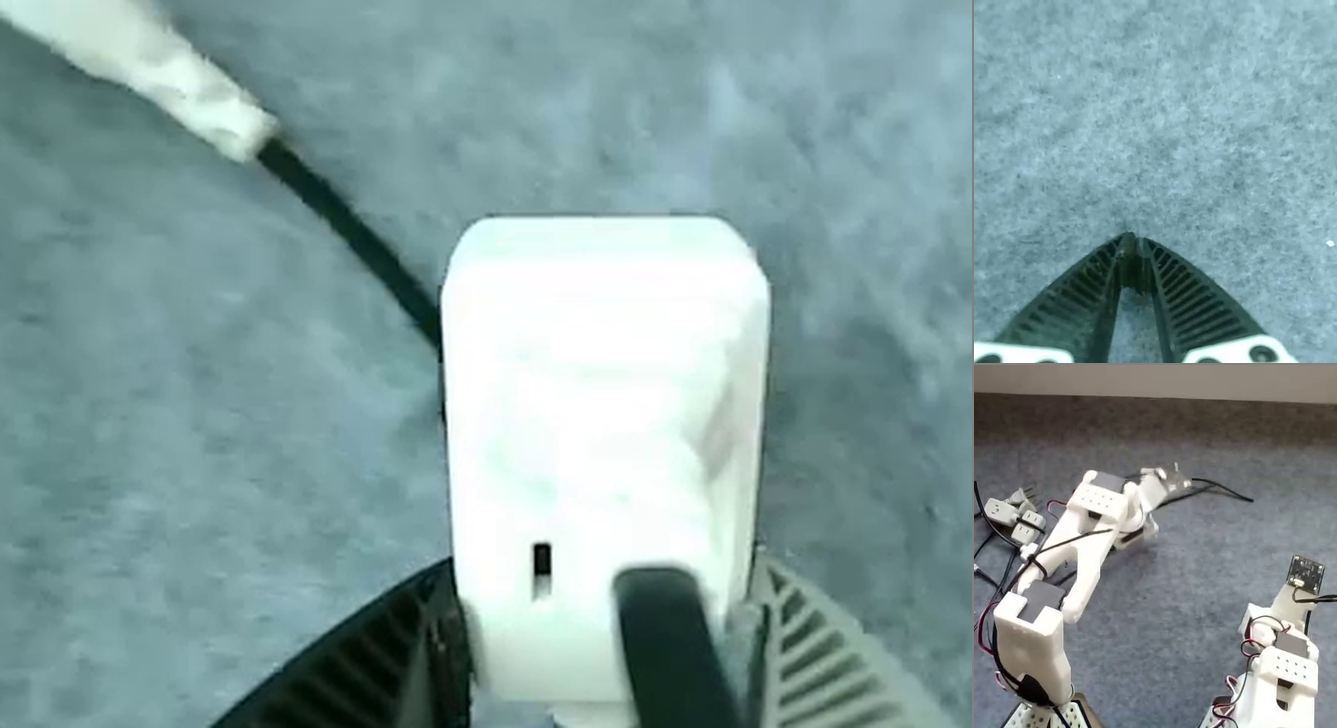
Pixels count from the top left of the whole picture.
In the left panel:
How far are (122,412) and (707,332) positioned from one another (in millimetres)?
95

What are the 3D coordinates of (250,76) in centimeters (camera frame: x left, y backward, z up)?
(3.0, -14.5, 3.7)

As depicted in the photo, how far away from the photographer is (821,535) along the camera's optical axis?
146 mm

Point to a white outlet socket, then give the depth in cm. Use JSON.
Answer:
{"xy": [605, 369], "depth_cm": 10.3}

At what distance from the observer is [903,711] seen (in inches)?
3.74

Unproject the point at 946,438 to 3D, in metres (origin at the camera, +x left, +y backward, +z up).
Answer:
(-0.060, -0.140, -0.010)

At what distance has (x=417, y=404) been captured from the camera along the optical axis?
0.15 m

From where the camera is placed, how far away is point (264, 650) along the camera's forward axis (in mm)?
166

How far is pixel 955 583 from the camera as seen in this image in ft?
0.47

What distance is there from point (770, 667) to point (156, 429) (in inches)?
3.79

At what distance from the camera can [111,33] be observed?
13.1cm

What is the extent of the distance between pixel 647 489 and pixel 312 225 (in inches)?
2.63

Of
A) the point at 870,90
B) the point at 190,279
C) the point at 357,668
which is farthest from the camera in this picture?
the point at 190,279

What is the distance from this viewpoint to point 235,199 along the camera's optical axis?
150 mm

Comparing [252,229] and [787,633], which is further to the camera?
[252,229]

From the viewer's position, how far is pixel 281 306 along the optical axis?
153 mm

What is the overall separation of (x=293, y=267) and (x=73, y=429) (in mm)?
43

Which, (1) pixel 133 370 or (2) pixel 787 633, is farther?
(1) pixel 133 370
